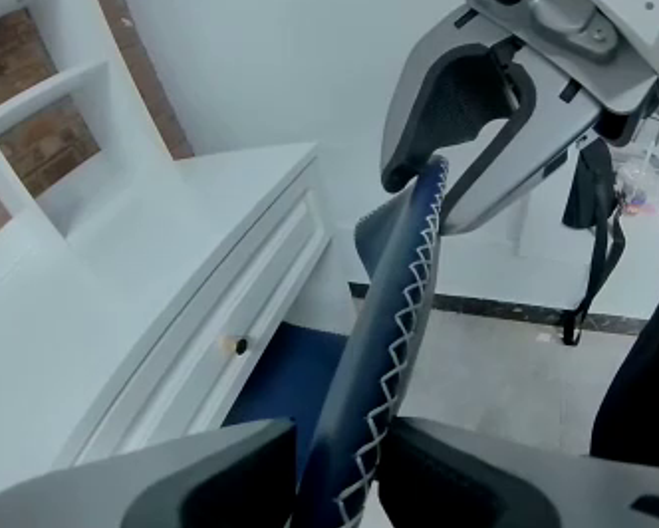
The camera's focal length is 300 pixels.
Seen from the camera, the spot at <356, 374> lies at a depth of 10.8 cm.
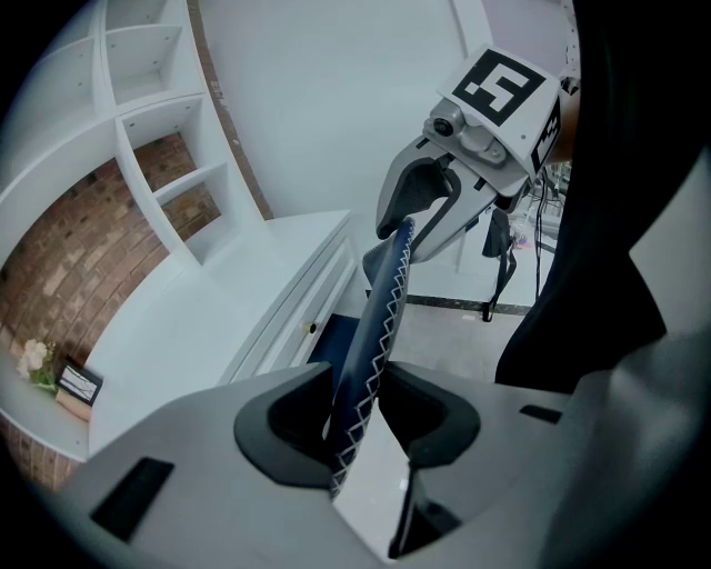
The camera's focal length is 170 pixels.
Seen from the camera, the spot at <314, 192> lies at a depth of 77.1 cm.
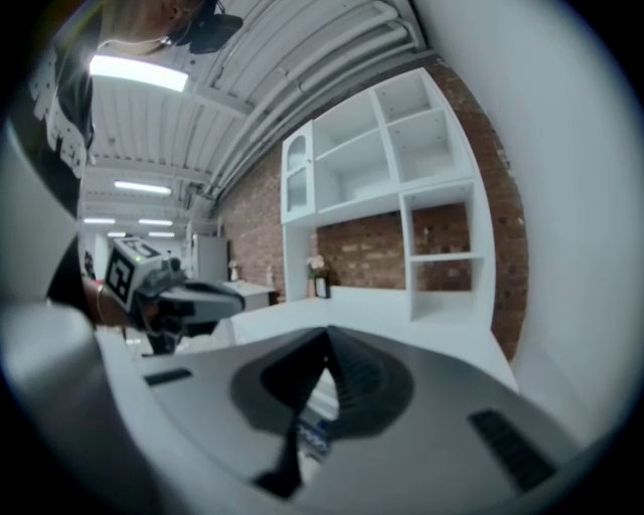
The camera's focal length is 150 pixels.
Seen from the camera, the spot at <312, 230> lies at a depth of 116.0 cm.
